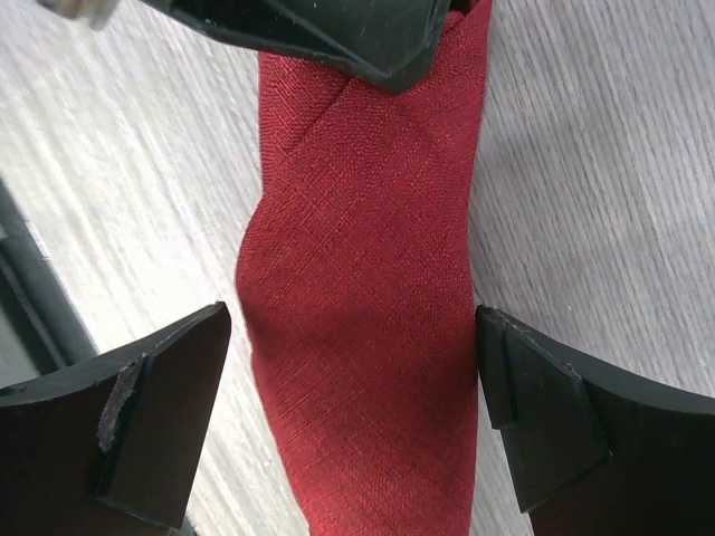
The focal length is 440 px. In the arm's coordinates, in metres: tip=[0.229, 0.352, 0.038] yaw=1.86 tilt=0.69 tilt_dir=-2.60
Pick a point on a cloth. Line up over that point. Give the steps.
Cloth: pixel (353, 281)
Spot straight below the gripper: (351, 320)
Error right in the image ≈ 0.006 m
Error up in the image ≈ 0.020 m
Image right, in the arm's axes = (cos(yaw), sin(yaw)) = (cos(1.86), sin(1.86)) = (-0.285, 0.958)
Image up, in the arm's axes = (-sin(yaw), cos(yaw)) = (-0.958, -0.285)
Move = error right · image right + error up · image up = 0.006 · (-0.285, 0.958) + 0.020 · (-0.958, -0.285) = (-0.021, 0.000) m
New position = tip + move = (0.229, 0.352) + (-0.021, 0.000) = (0.208, 0.352) m
Distance to move = √((-0.021)² + 0.000²) = 0.021 m
Lined up already (within 0.02 m)? 0.021 ≥ 0.02, so no
